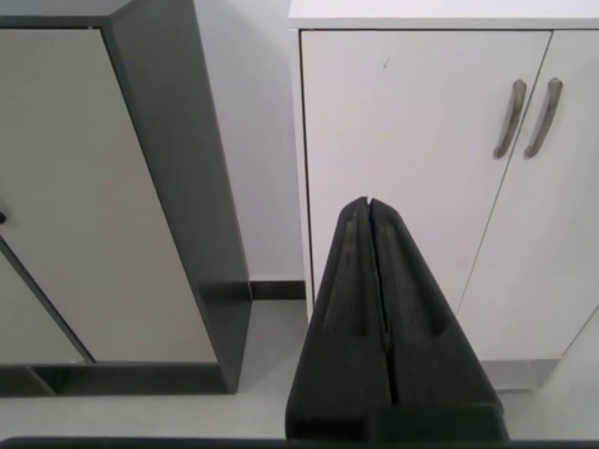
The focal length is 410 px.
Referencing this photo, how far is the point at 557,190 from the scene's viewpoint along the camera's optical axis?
50.3 cm

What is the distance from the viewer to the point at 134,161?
524 millimetres

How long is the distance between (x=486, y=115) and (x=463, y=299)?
0.337 meters

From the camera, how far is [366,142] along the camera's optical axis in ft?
1.555

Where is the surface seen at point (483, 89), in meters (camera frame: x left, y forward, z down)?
(-0.199, 0.423, -0.147)

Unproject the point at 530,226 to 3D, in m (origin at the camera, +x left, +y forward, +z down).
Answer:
(-0.328, 0.546, 0.003)

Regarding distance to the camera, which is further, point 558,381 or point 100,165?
point 558,381

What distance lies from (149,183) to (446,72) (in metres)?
0.387

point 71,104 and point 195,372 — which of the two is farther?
point 195,372

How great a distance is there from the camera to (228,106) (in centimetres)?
75.8

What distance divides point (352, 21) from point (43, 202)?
47.1 cm

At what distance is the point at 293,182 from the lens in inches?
33.62

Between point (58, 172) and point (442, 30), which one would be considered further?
point (58, 172)

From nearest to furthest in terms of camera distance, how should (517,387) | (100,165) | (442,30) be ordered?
(442,30), (100,165), (517,387)

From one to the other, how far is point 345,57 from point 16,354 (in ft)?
2.790

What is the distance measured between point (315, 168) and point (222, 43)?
33.0 cm

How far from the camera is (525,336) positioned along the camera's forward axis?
72.9 centimetres

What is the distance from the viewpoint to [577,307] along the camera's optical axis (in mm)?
664

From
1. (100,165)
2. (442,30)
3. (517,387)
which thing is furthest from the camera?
(517,387)

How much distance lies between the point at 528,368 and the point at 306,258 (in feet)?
1.859

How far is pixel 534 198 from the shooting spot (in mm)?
515

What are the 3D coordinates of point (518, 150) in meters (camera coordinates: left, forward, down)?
(-0.266, 0.469, -0.090)

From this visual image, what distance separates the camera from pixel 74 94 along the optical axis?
1.549 ft
